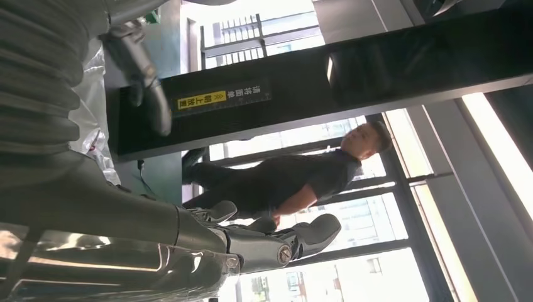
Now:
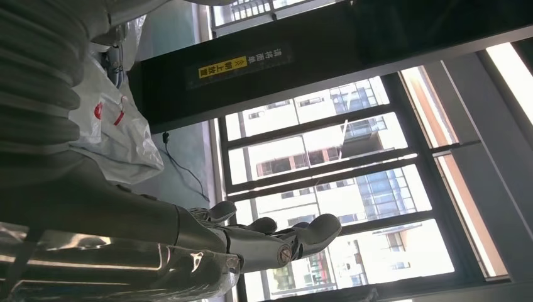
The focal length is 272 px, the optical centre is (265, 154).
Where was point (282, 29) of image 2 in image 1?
[262, 67]
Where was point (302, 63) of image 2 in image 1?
[280, 101]
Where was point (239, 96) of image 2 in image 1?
[216, 130]
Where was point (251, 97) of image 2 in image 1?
[228, 132]
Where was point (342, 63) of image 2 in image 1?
[318, 104]
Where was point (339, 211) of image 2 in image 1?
hidden
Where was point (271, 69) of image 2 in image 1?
[250, 105]
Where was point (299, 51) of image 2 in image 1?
[277, 89]
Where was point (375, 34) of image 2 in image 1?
[350, 78]
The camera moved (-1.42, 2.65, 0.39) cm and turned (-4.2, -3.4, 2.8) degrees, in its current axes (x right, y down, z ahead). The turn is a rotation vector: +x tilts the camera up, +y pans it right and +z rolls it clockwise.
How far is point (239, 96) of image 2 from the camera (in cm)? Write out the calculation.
In image 1: (216, 130)
Lens distortion: small
With the camera's turn undone = (216, 130) rotated by (4.2, 3.4, -2.8) degrees = (231, 112)
Shift in y = 112 - 96 = 16 px
Pixels from centre = 112 - 154 = -42 px
Depth = (focal length × move down - pixels from centre × move ahead) / shift = (272 × 2.65 - (-42) × 0.39) / 16 = (720.8 - (-16.38)) / 16 = 737.18 / 16 = 46.1 cm
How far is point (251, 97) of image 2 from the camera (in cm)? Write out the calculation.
In image 1: (228, 132)
Lens distortion: small
With the camera's turn undone = (228, 132) rotated by (4.2, 3.4, -2.8) degrees = (243, 113)
Shift in y = 113 - 97 = 16 px
Pixels from centre = 113 - 154 = -41 px
Depth = (focal length × move down - pixels from centre × move ahead) / shift = (272 × 2.65 - (-41) × 0.39) / 16 = (720.8 - (-15.99)) / 16 = 736.79 / 16 = 46.0 cm
